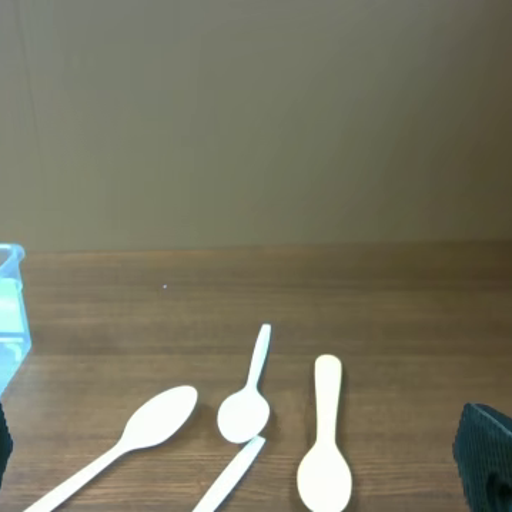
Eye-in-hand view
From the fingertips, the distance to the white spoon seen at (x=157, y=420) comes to 27.1 centimeters.
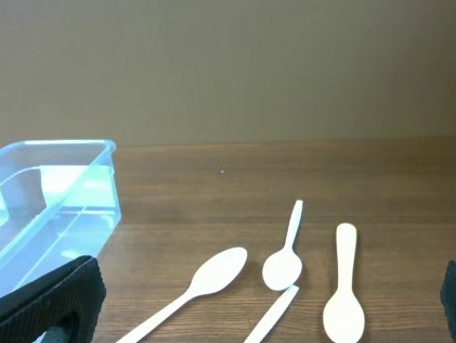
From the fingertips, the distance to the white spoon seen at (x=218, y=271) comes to 27.1 centimeters.
